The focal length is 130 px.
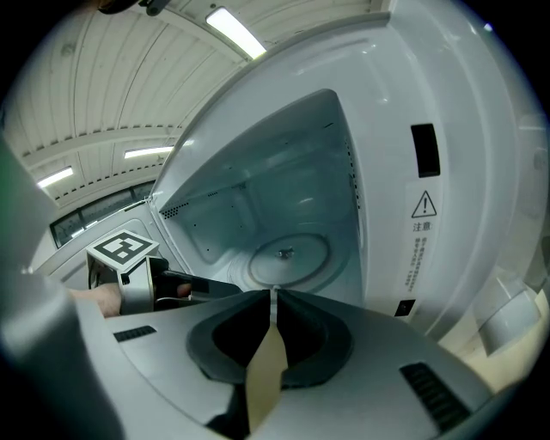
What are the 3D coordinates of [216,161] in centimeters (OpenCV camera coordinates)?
(-4.3, -5.0, 9.0)

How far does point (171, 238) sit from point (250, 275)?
0.547 feet

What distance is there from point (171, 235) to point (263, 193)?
0.256 metres

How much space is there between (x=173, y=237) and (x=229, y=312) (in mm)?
215

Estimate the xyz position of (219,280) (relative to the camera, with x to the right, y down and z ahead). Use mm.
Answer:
(-110, 116, 251)

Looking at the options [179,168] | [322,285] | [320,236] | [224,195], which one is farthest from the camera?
[224,195]

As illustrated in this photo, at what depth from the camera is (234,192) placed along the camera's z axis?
353 mm

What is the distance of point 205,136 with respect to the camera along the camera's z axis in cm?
6.9

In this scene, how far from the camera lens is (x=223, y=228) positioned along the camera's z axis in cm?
31.9

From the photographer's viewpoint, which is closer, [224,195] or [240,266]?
[240,266]

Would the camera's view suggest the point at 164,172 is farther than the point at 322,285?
No

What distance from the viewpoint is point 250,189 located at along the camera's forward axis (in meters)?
0.387

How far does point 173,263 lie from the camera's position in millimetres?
207

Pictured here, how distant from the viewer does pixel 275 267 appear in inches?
9.65

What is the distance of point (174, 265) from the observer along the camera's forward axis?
8.17 inches

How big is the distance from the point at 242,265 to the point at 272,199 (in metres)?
0.196

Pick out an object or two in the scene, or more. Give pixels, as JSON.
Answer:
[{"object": "glass turntable plate", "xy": [287, 257]}, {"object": "warning label", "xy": [423, 206]}]

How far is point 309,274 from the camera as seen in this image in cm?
19.7
